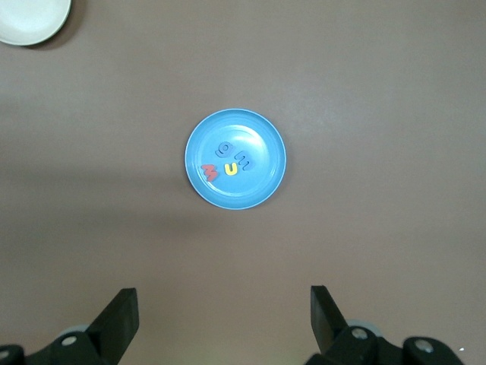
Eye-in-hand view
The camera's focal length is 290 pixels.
Operator: how much further forward from the gripper tips to the blue plate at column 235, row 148
Use inches.
Robot: 17.3in.
Operator: Along the hand's up/down axis, how far is the blue plate from the gripper's pointing line? Use inches.
Robot: Up 3.1in.
